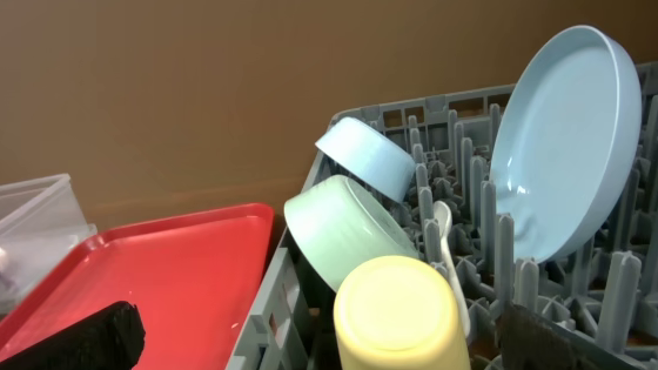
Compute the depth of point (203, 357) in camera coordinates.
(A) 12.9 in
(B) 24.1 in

(A)

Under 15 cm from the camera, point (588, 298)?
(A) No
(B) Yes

(A)

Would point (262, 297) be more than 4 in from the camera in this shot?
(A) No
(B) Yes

(B)

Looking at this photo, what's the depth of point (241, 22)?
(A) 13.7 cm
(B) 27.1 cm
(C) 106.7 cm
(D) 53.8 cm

(D)

